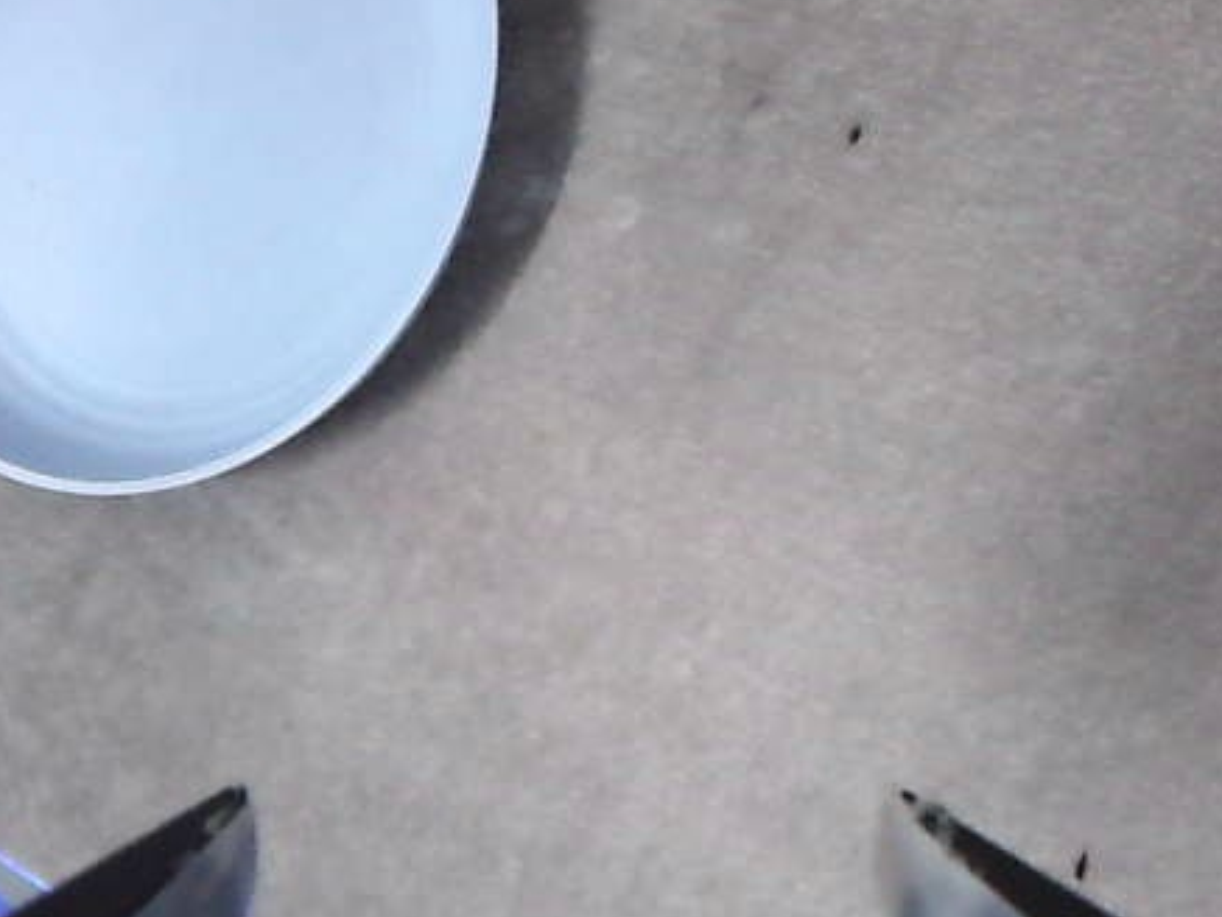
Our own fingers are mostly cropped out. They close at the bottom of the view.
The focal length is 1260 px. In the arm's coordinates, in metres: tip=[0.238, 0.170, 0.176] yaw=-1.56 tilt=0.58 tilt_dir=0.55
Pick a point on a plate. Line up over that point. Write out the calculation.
Plate: at (155, 155)
Going straight down, the gripper lands at: (823, 798)
Offset right in the image ~ -0.174 m
Offset up in the image ~ 0.166 m
Image right, in the arm's axes = (cos(yaw), sin(yaw)) = (cos(-1.56), sin(-1.56)) = (0.011, -1.000)
Image up, in the arm's axes = (-sin(yaw), cos(yaw)) = (1.000, 0.011)
Move = offset right * image right + offset up * image up = -0.174 * (0.011, -1.000) + 0.166 * (1.000, 0.011) = (0.164, 0.176) m
Goal = tip + move = (0.238, 0.170) + (0.164, 0.176) = (0.402, 0.346) m
Distance to move = sqrt(0.164**2 + 0.176**2) = 0.241 m
Lined up already (within 0.02 m)? 0.241 >= 0.02, so no
